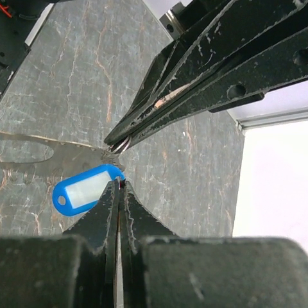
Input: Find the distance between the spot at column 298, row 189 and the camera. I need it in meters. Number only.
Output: 0.810
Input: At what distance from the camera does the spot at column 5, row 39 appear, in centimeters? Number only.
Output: 33.8
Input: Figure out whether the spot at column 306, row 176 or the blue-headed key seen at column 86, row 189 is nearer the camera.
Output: blue-headed key seen at column 86, row 189
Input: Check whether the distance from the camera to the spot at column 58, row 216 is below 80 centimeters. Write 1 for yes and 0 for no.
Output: 1
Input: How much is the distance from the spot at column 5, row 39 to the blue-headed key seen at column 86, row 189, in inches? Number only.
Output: 11.4
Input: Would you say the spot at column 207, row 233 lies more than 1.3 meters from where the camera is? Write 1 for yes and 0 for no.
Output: 0
